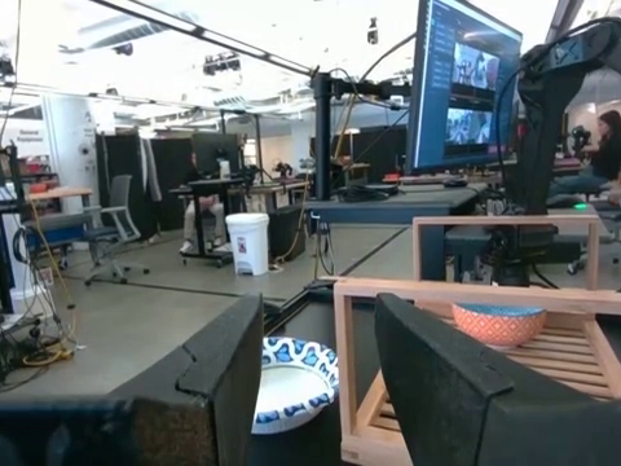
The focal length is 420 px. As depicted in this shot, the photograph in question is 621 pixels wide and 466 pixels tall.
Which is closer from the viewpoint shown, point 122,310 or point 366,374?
point 366,374

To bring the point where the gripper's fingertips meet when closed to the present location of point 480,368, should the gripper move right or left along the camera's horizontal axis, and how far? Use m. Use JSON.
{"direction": "right", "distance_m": 0.024}

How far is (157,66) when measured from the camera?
5.789 metres

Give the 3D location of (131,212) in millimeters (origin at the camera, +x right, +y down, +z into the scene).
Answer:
(-1987, -222, 4510)

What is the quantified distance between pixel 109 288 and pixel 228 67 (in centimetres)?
351.5

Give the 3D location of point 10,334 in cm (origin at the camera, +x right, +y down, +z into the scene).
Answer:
(-210.2, 71.3, 277.0)

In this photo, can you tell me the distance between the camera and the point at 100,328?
3021 mm

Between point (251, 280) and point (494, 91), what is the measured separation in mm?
3090

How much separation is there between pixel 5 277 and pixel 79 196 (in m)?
2.120

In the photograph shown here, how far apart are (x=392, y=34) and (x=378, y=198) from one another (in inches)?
191.33

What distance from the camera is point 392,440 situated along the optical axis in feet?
1.194

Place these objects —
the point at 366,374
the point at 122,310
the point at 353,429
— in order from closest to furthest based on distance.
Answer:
the point at 353,429
the point at 366,374
the point at 122,310

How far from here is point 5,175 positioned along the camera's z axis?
2.913 meters

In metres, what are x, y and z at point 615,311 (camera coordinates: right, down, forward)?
(0.194, 0.050, 0.279)

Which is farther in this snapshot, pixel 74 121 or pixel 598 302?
pixel 74 121

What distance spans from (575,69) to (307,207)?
32.77 inches

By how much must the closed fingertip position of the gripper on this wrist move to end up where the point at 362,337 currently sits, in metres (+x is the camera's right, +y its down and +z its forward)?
(0.076, 0.139, 0.535)

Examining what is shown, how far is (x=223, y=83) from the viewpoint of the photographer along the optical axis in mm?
5945

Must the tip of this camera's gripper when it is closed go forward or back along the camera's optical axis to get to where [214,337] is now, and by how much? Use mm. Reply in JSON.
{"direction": "back", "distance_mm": 33}

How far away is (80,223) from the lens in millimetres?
4498

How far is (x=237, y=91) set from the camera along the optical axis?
598.0 centimetres

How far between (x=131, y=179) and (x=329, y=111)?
12.373ft

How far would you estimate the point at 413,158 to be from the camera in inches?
39.65

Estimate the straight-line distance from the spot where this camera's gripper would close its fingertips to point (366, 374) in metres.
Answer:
0.456

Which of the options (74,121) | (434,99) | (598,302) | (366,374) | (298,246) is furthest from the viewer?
(74,121)

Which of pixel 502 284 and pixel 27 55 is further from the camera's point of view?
pixel 27 55

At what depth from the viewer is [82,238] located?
439.8 centimetres
